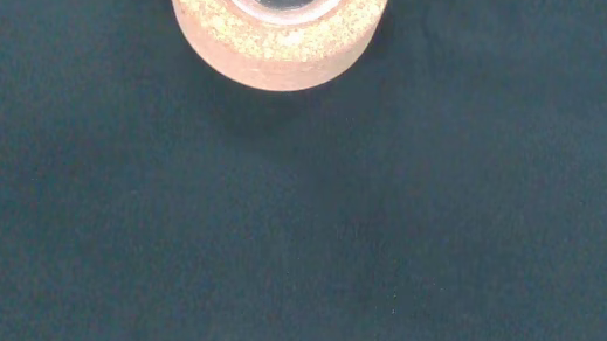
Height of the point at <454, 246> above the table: 0 inches
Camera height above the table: 10 inches
